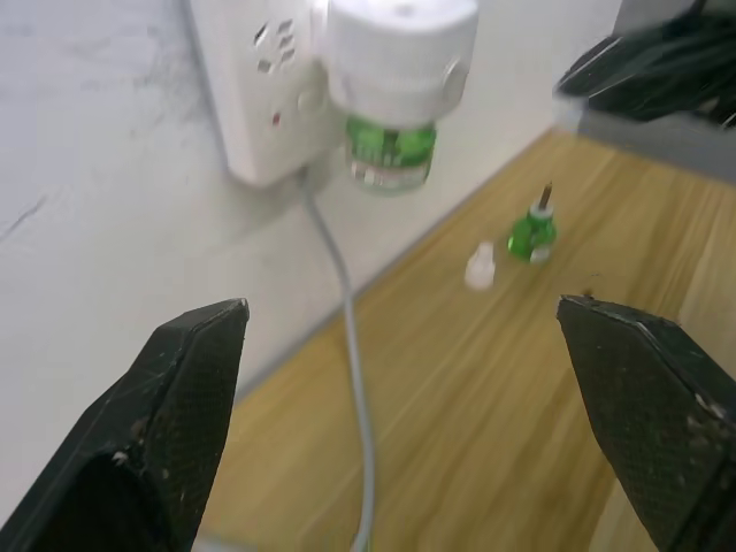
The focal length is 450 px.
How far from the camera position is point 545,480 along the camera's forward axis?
0.29 m

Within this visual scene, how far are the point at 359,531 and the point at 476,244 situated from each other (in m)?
0.29

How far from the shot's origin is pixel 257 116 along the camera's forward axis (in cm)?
21.5

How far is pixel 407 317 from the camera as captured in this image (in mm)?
392

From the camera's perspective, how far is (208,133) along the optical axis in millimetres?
230

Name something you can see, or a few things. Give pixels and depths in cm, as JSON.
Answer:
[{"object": "white cap", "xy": [480, 266], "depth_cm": 40.9}]

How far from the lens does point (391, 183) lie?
219 mm

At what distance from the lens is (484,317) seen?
39.0 centimetres

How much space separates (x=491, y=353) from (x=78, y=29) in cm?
32.5

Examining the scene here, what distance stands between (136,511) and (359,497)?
25.0cm

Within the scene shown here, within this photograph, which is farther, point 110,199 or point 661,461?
point 110,199

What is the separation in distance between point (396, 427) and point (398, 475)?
1.34 inches

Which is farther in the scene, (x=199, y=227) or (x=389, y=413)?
(x=389, y=413)

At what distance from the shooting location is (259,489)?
0.955ft

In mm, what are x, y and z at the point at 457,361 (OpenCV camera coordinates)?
(72, 70, 358)

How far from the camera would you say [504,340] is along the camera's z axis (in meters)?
0.37

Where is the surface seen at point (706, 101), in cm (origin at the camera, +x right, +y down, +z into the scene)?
(12.8, -6.4, 16.7)

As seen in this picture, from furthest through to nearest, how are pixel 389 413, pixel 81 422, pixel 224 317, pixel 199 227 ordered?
pixel 389 413
pixel 199 227
pixel 224 317
pixel 81 422
